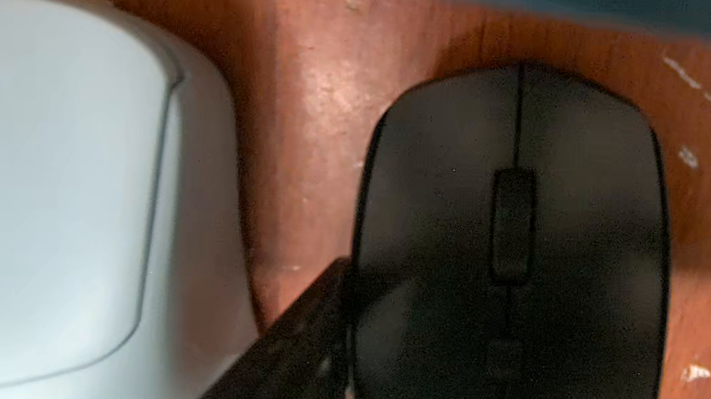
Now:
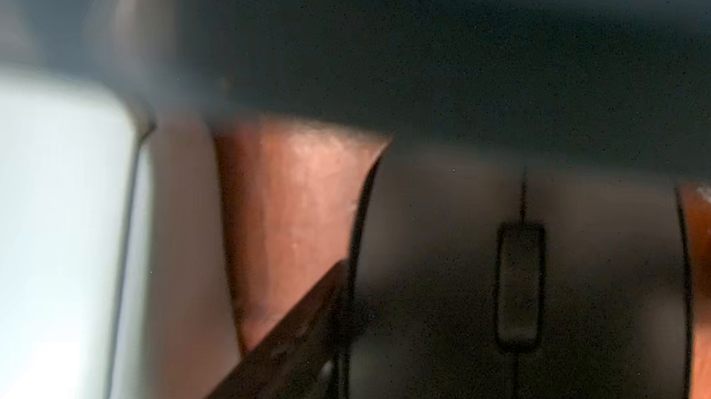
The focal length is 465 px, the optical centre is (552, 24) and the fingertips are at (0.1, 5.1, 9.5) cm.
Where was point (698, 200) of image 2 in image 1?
[679, 162]
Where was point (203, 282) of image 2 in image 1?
[221, 233]
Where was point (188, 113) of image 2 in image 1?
[211, 70]
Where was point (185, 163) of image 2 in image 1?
[208, 112]
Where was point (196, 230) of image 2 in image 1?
[216, 178]
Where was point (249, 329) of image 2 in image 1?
[260, 279]
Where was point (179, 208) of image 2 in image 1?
[203, 154]
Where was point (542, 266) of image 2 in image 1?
[534, 206]
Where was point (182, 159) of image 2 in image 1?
[205, 109]
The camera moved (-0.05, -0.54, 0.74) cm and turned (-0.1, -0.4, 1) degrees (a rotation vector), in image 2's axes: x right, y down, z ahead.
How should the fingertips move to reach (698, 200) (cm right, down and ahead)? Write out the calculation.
Match in image 1: (679, 162)
Lens distortion: small
Without the rotation = (679, 162) rotated by (0.1, 0.4, -1) degrees = (685, 159)
Shift in y = 159 - 200 = -41 px
Pixels from centre = 159 - 24 = 135 px
Depth = (focal length * move down - pixels from centre * move ahead) / shift = (465 * (-0.54) - 135 * 0.74) / (-41) = (-251.1 - 99.9) / (-41) = -351 / (-41) = 8.6 cm
Right of the camera ~ 2.7 cm
Down from the camera ~ 3.0 cm
Offset = (right, down, depth) - fingertips = (2.7, 3.0, 8.6) - (0.1, 5.1, 9.5) = (2.6, -2.1, -0.9) cm
Would closing now pinch that exact spot? no
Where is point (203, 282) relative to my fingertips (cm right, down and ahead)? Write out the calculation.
Match in image 1: (221, 233)
Lens distortion: small
Without the rotation = (221, 233) rotated by (0.1, 0.4, -1) degrees = (230, 237)
Shift in y = 237 - 282 = -45 px
Pixels from centre = 237 - 24 = 213 px
Depth = (focal length * move down - pixels from centre * move ahead) / shift = (465 * (-0.54) - 213 * 0.74) / (-45) = (-251.1 - 157.62) / (-45) = -408.72 / (-45) = 9.1 cm
Right of the camera ~ -6.8 cm
Down from the camera ~ 4.7 cm
Offset = (right, down, depth) - fingertips = (-6.8, 4.7, 9.1) - (0.1, 5.1, 9.5) = (-6.9, -0.4, -0.4) cm
Would closing now pinch that exact spot? no
